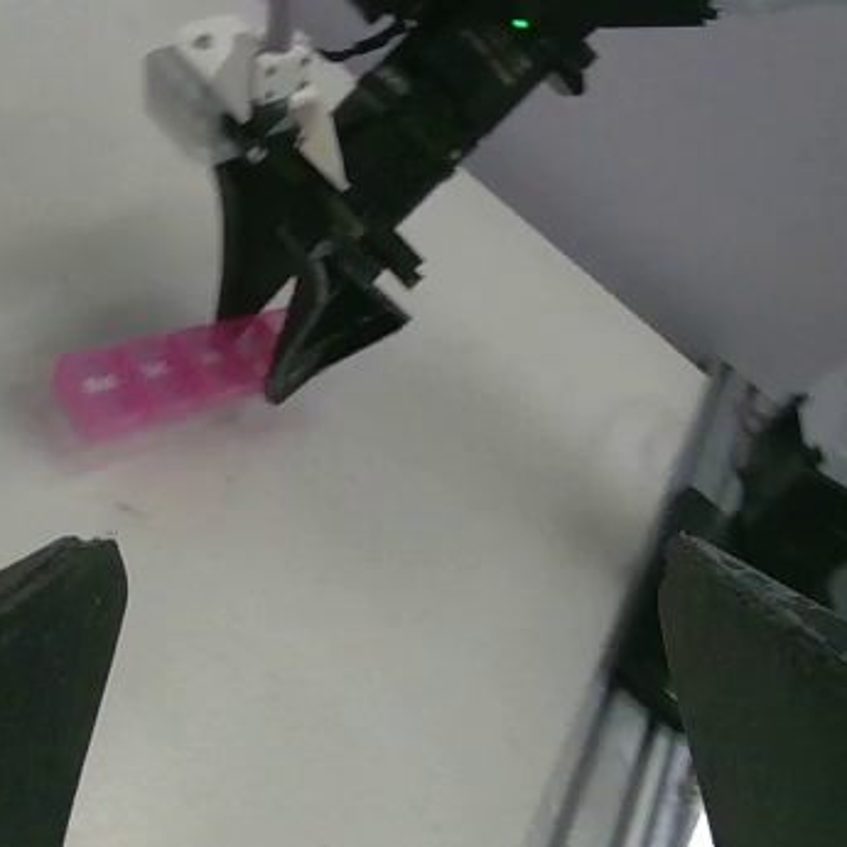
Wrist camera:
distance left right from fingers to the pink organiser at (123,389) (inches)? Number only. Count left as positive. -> 4.7
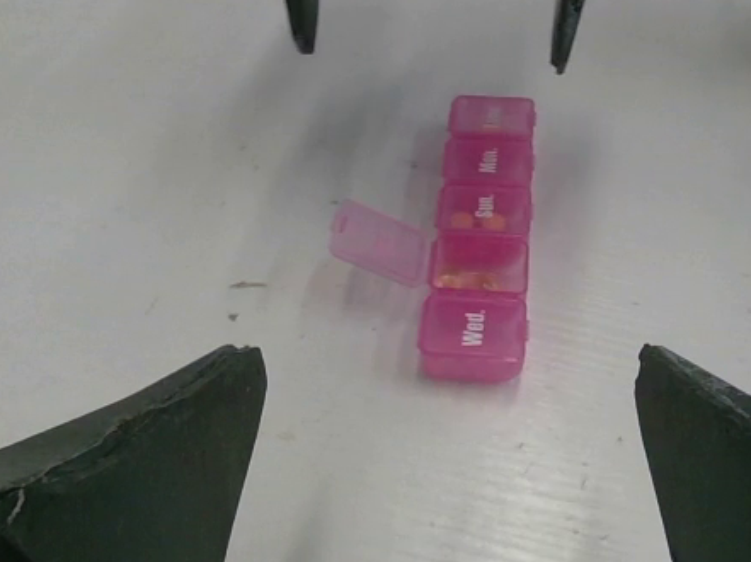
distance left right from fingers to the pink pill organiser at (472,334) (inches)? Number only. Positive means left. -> -0.4
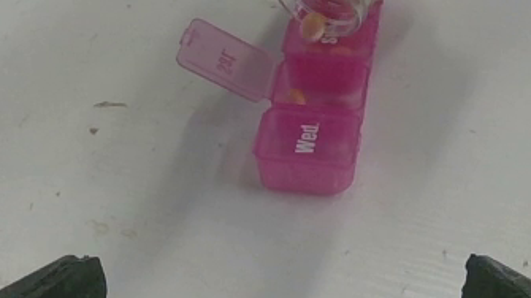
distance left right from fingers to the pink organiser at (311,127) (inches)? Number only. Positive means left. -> -0.5
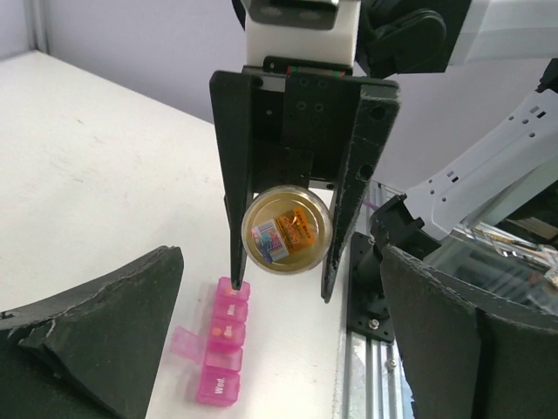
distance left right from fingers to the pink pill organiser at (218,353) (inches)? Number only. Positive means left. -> 2.5
